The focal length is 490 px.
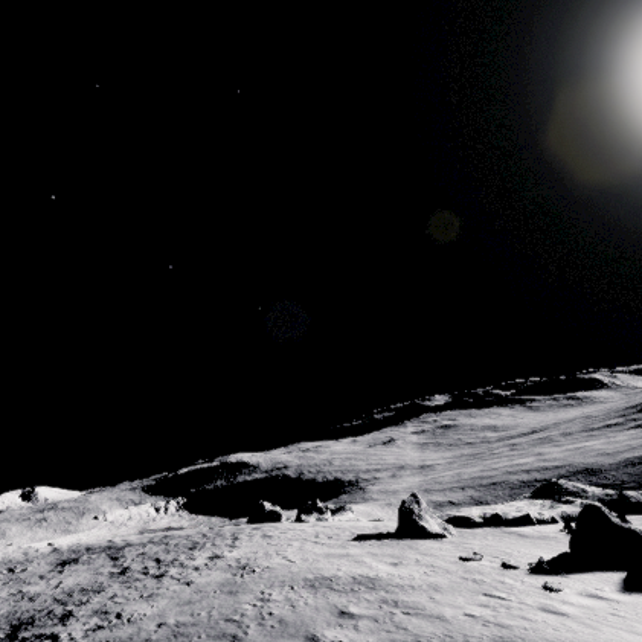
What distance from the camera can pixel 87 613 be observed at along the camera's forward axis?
23.2 m

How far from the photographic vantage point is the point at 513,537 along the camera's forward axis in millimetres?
31196

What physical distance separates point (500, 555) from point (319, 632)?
13206 mm

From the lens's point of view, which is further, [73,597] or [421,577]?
[73,597]

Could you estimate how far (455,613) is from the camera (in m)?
15.3

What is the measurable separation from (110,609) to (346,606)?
37.4ft

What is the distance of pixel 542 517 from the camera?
3914cm

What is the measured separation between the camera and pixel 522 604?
51.5 feet

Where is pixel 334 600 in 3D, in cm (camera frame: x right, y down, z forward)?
(71, 949, 1791)

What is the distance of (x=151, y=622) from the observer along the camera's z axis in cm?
1948

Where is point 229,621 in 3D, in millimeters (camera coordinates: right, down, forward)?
(-2726, 9707, 17559)

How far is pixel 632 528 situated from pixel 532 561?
211 inches

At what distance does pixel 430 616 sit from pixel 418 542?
1479cm

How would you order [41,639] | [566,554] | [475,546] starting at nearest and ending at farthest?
1. [41,639]
2. [566,554]
3. [475,546]

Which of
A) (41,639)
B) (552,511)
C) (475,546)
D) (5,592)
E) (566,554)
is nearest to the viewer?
(41,639)

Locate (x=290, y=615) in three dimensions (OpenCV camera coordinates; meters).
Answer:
(-0.74, 9.36, 17.00)

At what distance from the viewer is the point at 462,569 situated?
2109 cm

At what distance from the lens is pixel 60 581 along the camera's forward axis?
33.0 m

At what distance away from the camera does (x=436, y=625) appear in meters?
14.5

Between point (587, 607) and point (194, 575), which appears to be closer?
point (587, 607)

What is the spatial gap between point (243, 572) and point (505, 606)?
1274 centimetres

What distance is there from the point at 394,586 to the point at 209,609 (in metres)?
6.69

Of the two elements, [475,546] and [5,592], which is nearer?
[475,546]
